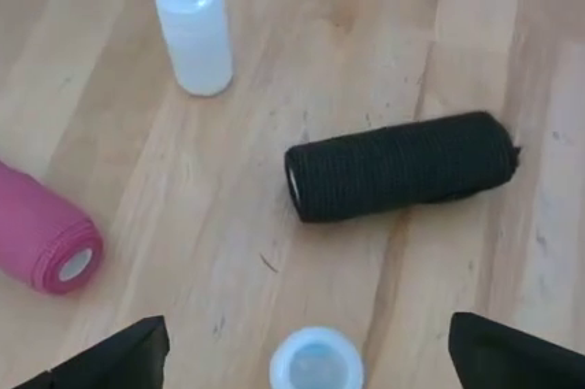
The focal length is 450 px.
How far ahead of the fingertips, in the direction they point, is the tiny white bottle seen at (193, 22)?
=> About 12.5 centimeters, forward only.
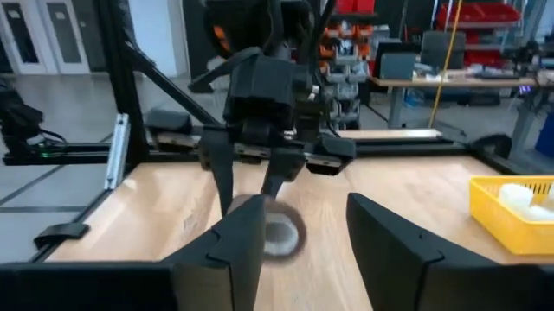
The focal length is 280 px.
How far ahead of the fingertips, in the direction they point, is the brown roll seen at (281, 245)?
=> About 2.9 centimeters, forward only.
